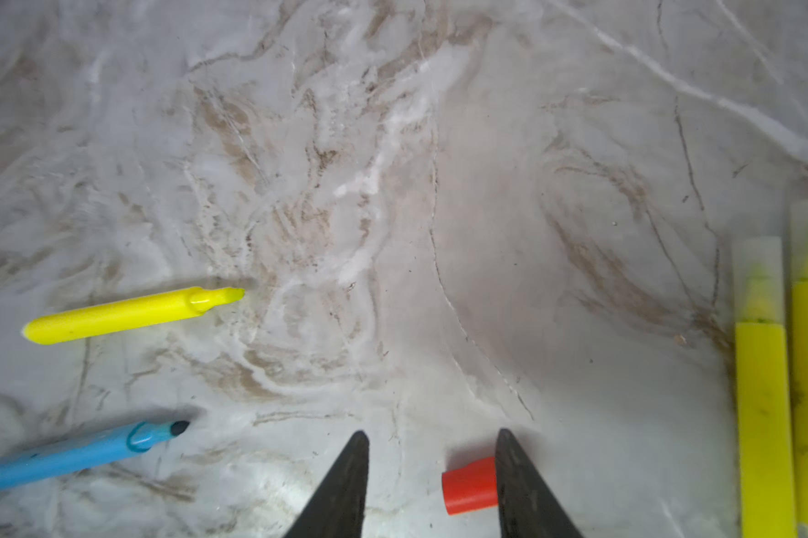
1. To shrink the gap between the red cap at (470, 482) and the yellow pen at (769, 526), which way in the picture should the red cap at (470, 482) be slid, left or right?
Right.
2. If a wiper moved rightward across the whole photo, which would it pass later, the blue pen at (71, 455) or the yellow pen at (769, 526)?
The yellow pen.
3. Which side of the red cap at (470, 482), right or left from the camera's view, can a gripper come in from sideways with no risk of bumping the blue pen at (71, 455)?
Right.
